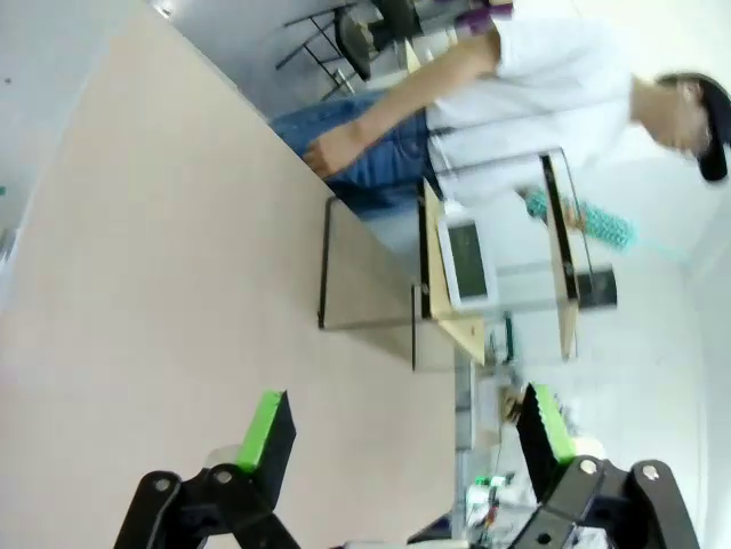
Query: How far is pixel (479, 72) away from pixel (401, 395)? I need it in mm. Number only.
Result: 649
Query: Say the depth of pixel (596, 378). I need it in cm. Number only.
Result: 328.1
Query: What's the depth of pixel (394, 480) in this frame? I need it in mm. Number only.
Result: 735
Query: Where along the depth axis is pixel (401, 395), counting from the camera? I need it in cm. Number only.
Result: 82.2
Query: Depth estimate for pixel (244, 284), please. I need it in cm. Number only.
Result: 43.7
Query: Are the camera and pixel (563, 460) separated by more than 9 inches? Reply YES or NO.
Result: NO
